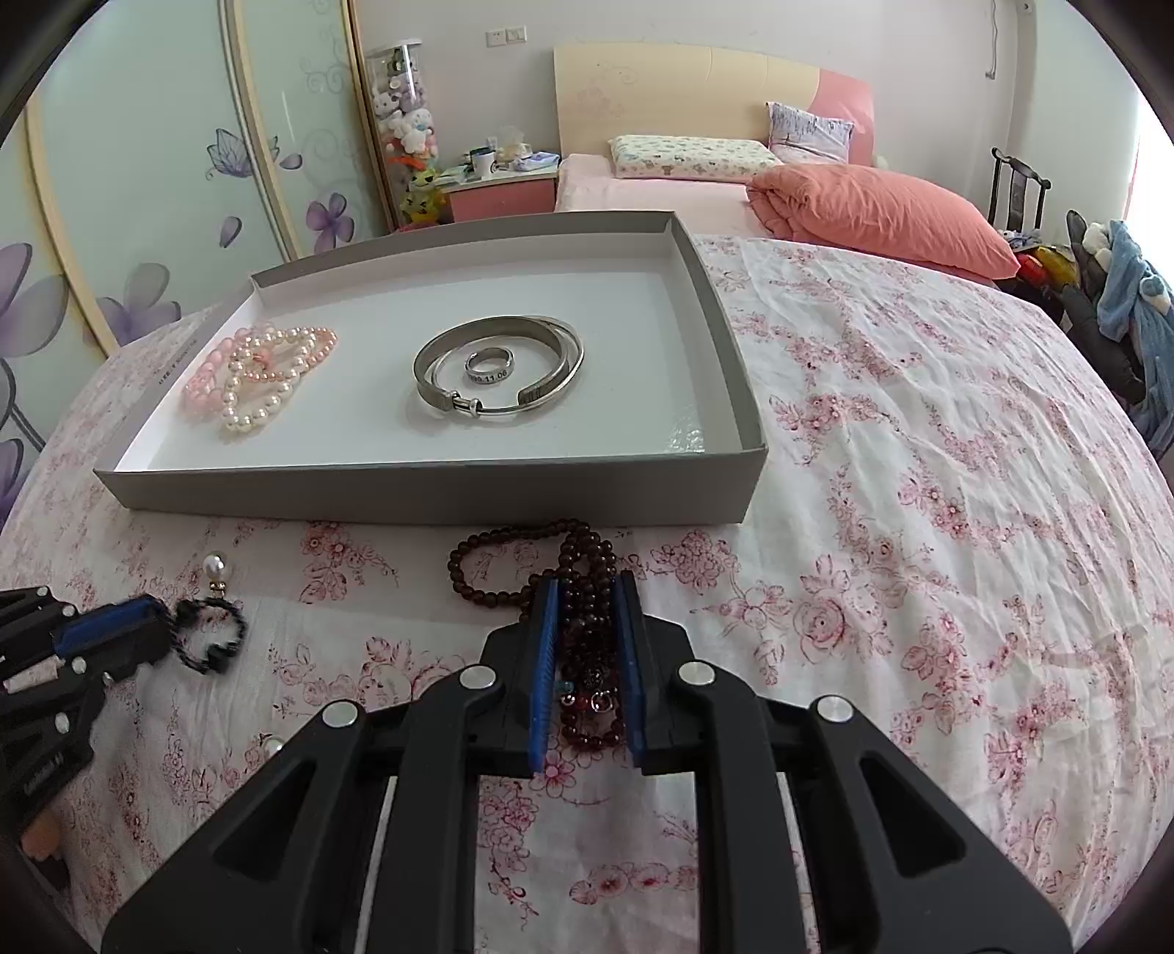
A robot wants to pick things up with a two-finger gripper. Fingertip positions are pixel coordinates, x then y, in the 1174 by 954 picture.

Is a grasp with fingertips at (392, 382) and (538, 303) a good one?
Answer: No

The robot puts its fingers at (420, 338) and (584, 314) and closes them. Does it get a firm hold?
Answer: No

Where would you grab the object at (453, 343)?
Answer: [[405, 392], [597, 346]]

